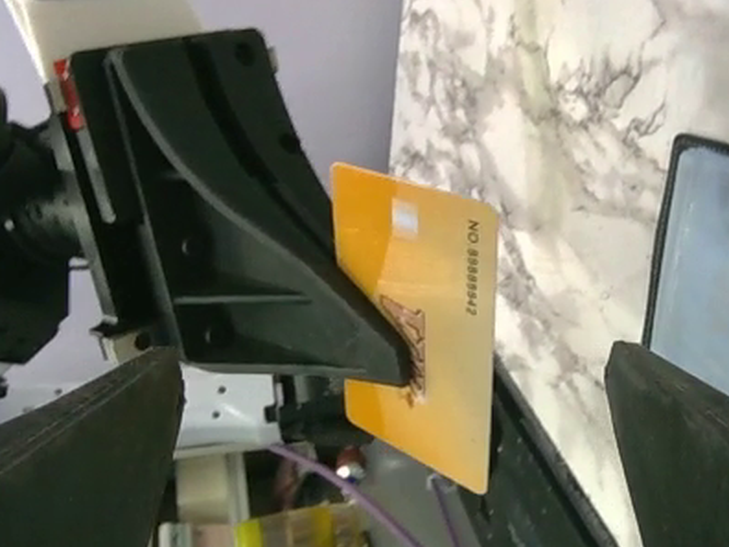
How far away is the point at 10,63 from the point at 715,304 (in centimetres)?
64.9

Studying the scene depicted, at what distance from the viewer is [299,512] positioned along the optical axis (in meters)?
1.036

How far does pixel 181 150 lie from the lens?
0.208 meters

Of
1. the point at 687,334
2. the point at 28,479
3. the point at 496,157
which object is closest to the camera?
the point at 28,479

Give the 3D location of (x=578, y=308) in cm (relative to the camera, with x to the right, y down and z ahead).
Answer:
(11.9, 1.9, 39.2)

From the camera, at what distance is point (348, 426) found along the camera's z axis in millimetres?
546

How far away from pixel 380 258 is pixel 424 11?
18.90 inches

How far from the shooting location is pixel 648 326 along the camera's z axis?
1.033 ft

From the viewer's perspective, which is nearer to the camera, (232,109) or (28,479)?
(28,479)

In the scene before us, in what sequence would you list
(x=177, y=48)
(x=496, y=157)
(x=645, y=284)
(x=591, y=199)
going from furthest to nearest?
(x=496, y=157) > (x=591, y=199) > (x=645, y=284) > (x=177, y=48)

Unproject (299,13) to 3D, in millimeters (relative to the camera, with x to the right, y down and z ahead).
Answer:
(-63, -253, 706)

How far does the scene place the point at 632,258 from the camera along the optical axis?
339mm

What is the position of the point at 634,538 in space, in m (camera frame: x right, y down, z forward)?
(0.135, 0.132, 0.352)

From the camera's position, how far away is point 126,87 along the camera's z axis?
0.680 ft

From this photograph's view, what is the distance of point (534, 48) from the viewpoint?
0.420 meters

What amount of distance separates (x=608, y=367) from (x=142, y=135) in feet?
0.488

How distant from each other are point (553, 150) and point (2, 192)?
279 millimetres

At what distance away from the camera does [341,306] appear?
0.655ft

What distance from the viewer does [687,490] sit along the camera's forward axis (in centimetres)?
9.9

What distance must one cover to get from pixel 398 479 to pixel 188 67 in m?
0.649

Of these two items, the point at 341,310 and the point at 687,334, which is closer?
the point at 341,310

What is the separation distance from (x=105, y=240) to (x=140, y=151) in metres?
0.034

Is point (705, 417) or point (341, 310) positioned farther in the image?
point (341, 310)
